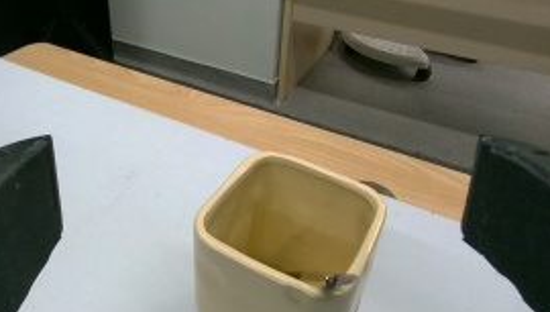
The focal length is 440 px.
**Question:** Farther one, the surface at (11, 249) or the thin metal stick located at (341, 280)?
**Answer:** the thin metal stick located at (341, 280)

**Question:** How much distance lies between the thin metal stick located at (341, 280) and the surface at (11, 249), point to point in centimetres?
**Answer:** approx. 14.6 centimeters

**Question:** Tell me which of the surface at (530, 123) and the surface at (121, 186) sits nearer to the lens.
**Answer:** the surface at (121, 186)

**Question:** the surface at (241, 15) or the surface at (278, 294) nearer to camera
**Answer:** the surface at (278, 294)

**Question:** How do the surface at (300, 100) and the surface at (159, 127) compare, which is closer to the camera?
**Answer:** the surface at (159, 127)

